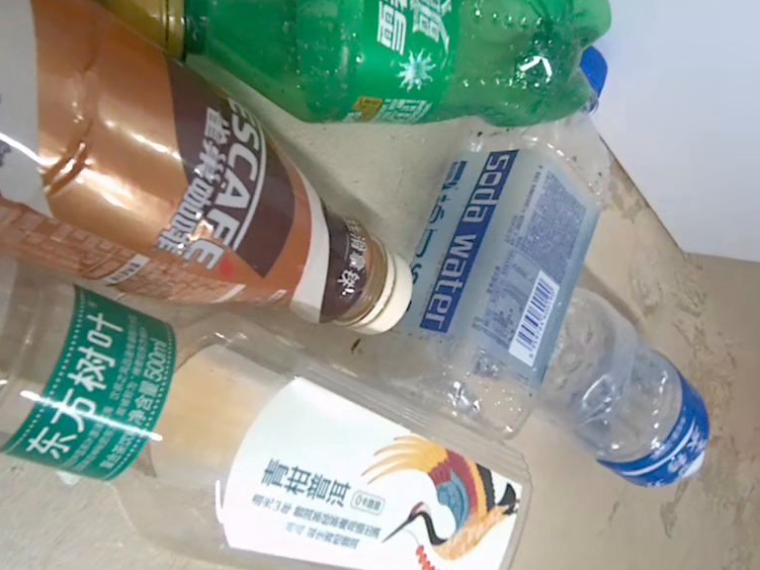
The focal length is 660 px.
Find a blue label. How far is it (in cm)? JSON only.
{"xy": [676, 457], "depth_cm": 33.8}
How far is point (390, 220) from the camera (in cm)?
27.6
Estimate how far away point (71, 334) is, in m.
0.152
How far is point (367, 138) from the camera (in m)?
0.264
